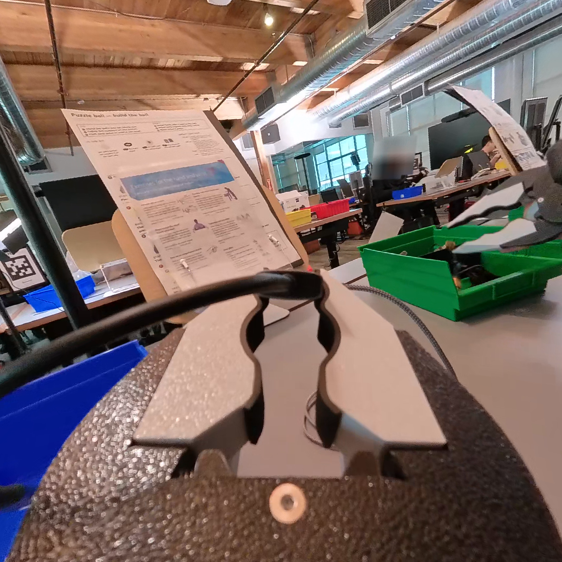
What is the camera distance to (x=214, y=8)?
4.061 meters

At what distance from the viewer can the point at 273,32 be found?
15.453 feet

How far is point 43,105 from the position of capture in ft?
16.646

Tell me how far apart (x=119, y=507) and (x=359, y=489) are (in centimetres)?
4.3

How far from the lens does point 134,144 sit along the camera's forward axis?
60.2 cm

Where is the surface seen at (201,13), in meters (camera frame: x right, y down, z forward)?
(-1.005, -3.377, 4.071)

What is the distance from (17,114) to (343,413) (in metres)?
5.372

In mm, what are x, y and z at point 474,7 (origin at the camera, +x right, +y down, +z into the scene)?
(2917, -4050, 4653)

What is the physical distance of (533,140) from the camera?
1920 mm

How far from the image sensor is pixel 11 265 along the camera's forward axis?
2.136 metres

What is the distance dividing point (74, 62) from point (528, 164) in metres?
5.794

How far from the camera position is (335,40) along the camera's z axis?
4.220 meters

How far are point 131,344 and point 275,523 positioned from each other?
414 millimetres

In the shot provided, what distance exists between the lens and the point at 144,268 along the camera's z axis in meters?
0.503

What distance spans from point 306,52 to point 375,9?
196.8cm

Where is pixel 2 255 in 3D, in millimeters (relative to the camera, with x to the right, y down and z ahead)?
(-1225, -99, 1339)

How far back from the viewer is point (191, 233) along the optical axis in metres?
0.562

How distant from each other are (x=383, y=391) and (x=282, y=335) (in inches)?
19.51
